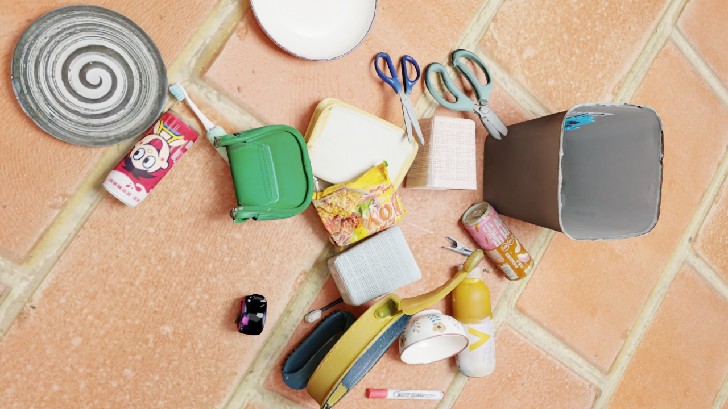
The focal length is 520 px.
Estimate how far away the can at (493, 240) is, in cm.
90.5
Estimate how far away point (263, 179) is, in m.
0.679
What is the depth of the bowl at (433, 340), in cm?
85.5
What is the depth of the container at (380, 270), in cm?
79.6
